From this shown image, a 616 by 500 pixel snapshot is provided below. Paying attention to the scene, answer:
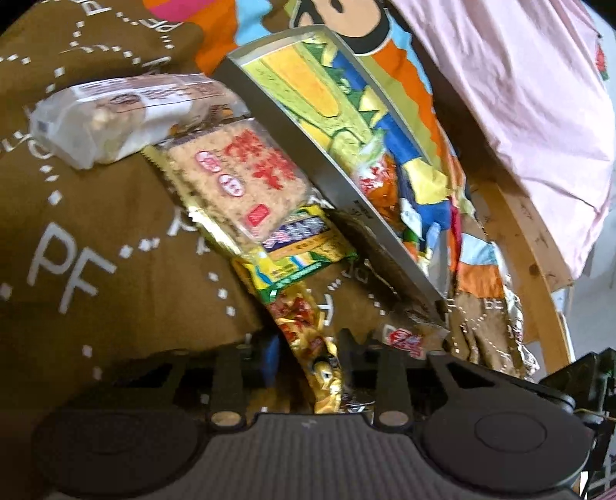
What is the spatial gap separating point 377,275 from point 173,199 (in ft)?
0.67

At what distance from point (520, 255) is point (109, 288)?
0.67 metres

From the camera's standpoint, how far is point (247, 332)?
12.9 cm

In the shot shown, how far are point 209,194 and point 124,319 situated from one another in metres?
0.07

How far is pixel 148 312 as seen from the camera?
3.63 inches

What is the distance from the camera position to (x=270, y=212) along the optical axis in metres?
0.16

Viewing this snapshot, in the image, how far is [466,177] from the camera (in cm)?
69.5

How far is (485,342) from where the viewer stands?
33.0 cm

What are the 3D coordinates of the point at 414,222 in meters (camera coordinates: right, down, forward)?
(0.122, -0.053, 0.320)

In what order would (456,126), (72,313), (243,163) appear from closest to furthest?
(72,313) → (243,163) → (456,126)

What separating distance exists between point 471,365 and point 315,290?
116mm

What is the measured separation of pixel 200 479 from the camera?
39 millimetres

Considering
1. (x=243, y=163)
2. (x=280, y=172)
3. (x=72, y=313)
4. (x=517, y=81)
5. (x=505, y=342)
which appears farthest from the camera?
(x=517, y=81)

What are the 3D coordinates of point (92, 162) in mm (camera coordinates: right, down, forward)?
(-84, -40, 81)

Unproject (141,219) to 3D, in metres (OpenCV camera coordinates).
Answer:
(-0.069, -0.020, 0.101)

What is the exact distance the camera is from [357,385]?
0.10 m

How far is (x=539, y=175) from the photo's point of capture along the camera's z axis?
52.0 centimetres

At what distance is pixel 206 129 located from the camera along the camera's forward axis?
0.15 m

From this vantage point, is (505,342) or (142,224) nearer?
(142,224)

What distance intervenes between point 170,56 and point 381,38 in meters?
0.42

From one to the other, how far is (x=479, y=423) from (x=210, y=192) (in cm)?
14.0

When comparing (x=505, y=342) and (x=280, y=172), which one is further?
(x=505, y=342)
